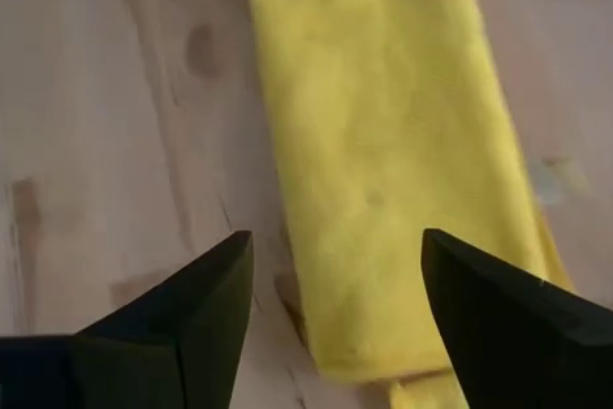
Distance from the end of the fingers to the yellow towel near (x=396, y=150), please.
Distance is 2.7 in.
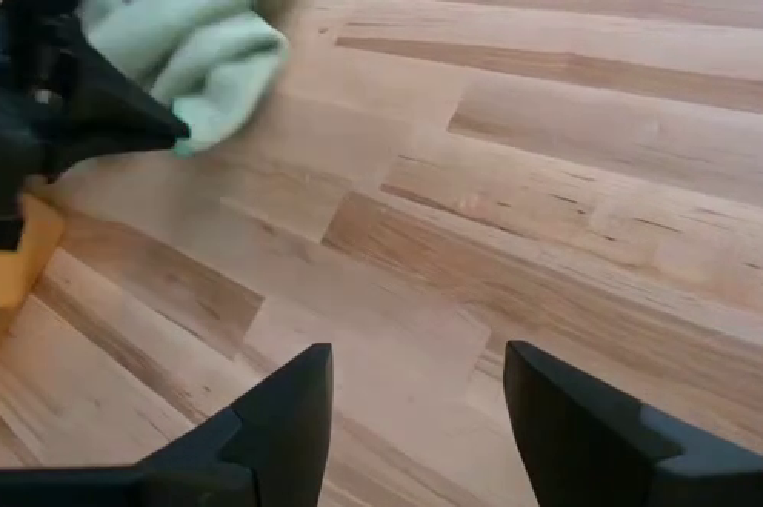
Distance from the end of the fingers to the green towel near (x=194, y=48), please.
Distance is 12.2 in.
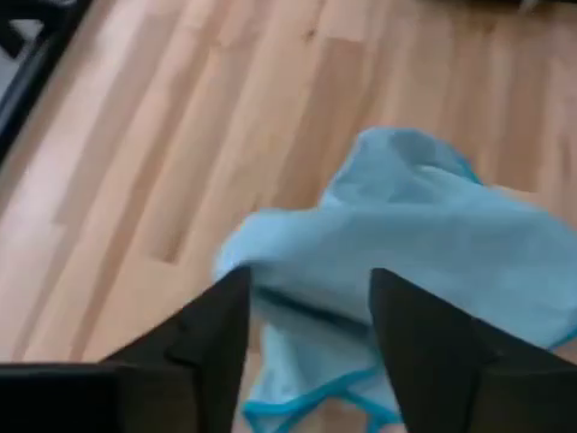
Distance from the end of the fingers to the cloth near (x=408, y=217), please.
Distance is 6.7 in.
